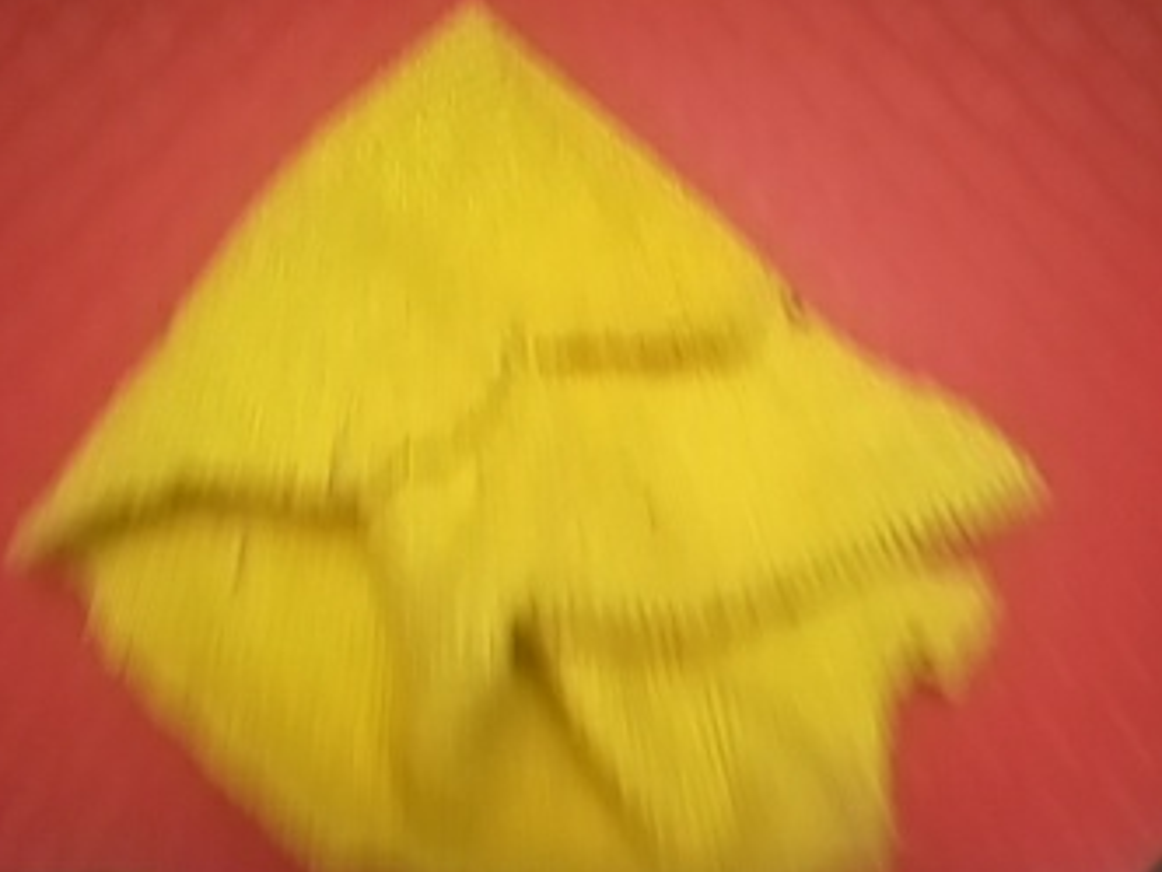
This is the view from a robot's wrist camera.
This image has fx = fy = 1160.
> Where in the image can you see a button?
not in this picture
